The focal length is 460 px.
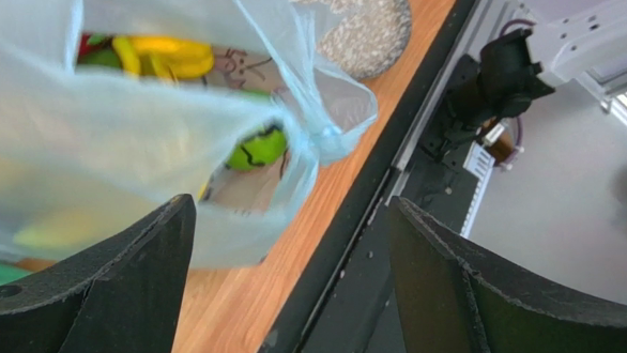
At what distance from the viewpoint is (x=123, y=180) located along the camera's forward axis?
0.280 m

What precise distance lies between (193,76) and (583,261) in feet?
1.997

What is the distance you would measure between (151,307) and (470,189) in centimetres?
57.8

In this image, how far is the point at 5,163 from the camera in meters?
0.268

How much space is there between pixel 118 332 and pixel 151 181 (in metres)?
0.209

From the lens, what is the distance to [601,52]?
489 millimetres

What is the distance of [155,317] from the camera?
0.361ft

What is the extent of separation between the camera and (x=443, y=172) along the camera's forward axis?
2.022 ft

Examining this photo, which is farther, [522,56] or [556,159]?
[556,159]

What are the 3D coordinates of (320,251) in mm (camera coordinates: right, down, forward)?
(7, 82, 515)

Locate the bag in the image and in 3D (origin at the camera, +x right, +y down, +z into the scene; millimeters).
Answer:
(44, 126), at (-156, -29, 258)

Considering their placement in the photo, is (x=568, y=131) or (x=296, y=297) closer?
(x=296, y=297)

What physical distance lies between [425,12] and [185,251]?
2.171ft

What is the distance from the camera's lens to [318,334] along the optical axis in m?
0.483

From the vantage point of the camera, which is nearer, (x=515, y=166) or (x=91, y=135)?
(x=91, y=135)

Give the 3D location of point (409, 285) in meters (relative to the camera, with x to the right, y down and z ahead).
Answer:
(0.025, 0.029, 0.126)

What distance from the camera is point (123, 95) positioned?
0.258m

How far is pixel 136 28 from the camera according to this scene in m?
0.369
